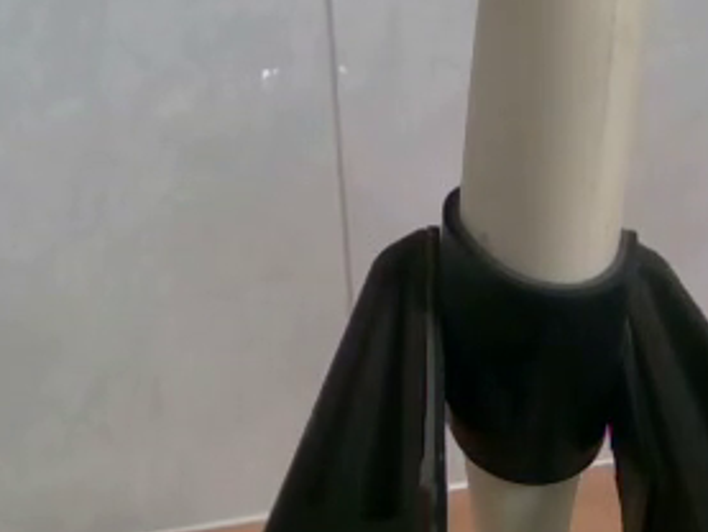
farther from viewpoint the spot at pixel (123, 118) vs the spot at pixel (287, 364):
the spot at pixel (287, 364)
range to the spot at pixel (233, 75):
46.5 cm
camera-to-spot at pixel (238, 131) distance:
47.9 cm
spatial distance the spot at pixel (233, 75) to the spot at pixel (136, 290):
14.2 cm
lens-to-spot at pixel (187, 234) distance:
50.2 cm
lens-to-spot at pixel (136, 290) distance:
51.4 cm
